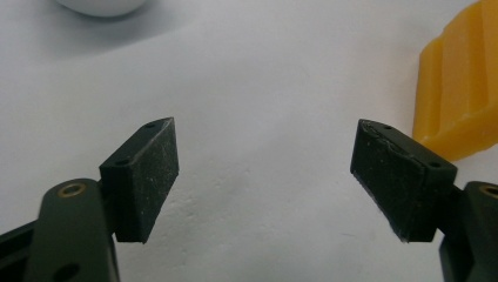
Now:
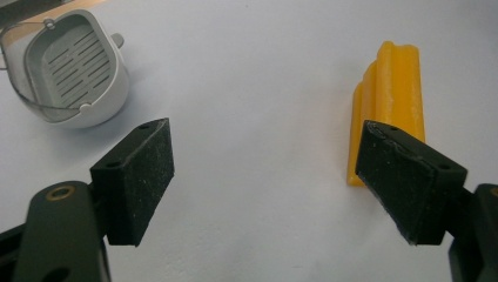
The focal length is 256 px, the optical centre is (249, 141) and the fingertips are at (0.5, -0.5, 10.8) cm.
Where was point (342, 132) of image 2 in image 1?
[405, 92]
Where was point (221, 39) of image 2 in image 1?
out of view
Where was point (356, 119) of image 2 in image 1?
[423, 81]
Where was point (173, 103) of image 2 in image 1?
[203, 25]
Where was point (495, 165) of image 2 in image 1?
out of view
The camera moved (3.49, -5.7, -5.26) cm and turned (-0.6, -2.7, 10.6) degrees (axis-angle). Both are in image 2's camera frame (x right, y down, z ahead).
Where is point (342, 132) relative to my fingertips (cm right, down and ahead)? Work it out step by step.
Match in image 1: (405, 92)
Lens distortion: small
With the camera's turn undone = (405, 92) rotated by (0.6, 2.7, -10.6) degrees = (410, 58)
Shift in y = 58 − 132 = -74 px
Pixels from centre = 58 − 141 = -83 px
Depth = (focal length × move down − pixels from centre × move ahead) / shift = (256 × (-5.7) − (-83) × (-5.26)) / (-74) = (-1459.2 − 436.58) / (-74) = -1895.78 / (-74) = 25.6 cm
Right of the camera = (x − centre x) × depth / focal length = (342 − 249) × 25.6 / 256 = 9.3 cm
Down from the camera = (y − centre y) × depth / focal length = (132 − 141) × 25.6 / 256 = -0.9 cm
Offset = (right, down, depth) − fingertips = (9.3, -0.9, 25.6) − (0.5, -0.5, 10.8) = (8.8, -0.4, 14.8) cm
Would closing now pinch that exact spot? no
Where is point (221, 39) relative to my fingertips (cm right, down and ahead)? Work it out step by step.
Match in image 1: out of view, so can't triangulate
Depth by eye ≈ 30.8 cm
Right of the camera = (x − centre x) × depth / focal length = (221 − 249) × 30.8 / 256 = -3.4 cm
Down from the camera = (y − centre y) × depth / focal length = (39 − 141) × 30.8 / 256 = -12.3 cm
Offset = (right, down, depth) − fingertips = (-3.4, -12.3, 30.8) − (0.5, -0.5, 10.8) = (-3.9, -11.8, 20.0) cm
Would closing now pinch that exact spot? no
